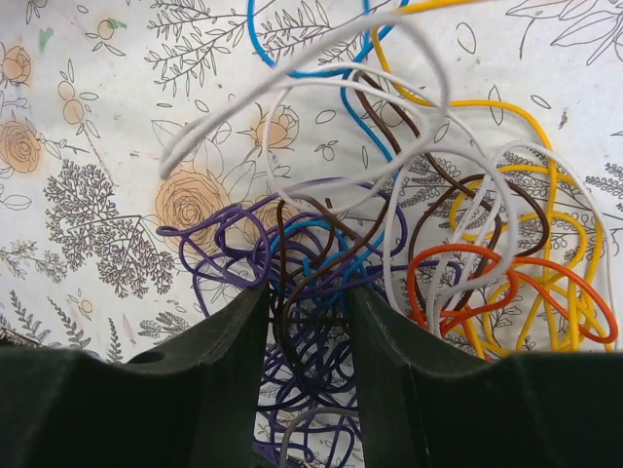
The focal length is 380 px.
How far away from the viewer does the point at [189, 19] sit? Roughly 154 mm.
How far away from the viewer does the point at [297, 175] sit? Roughly 156 mm.
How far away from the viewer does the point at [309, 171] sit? Roughly 154 mm.
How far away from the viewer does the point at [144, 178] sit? Roughly 178 mm.
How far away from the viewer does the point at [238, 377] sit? Roughly 88 mm.
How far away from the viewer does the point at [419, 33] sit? Roughly 131 mm.
